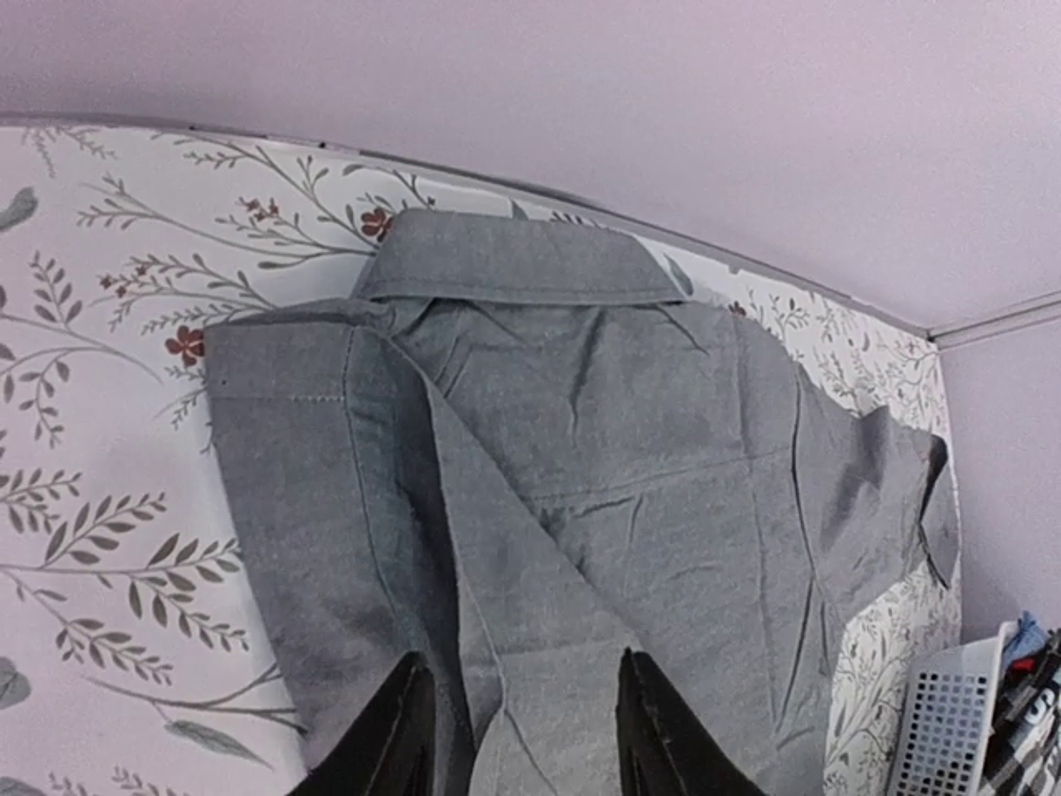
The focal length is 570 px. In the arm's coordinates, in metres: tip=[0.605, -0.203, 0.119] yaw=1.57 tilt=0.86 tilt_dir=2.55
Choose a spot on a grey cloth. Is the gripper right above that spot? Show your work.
Grey cloth: pixel (514, 463)
Going straight down, the gripper lands at: (355, 599)
Gap right in the picture: about 0.062 m
Gap up in the picture: about 0.053 m
Picture right, in the arm's axes = (cos(yaw), sin(yaw)) = (cos(1.57), sin(1.57)) = (0.001, 1.000)
Picture up, in the arm's axes = (-sin(yaw), cos(yaw)) = (-1.000, 0.001)
Move = gap right * picture right + gap up * picture up = 0.062 * (0.001, 1.000) + 0.053 * (-1.000, 0.001) = (-0.053, 0.062) m
Target = tip + move = (0.605, -0.203) + (-0.053, 0.062) = (0.552, -0.141) m
Distance to move = sqrt((-0.053)^2 + 0.062^2) = 0.082 m
Lined up (within 0.02 m)? 0.082 >= 0.02, so no
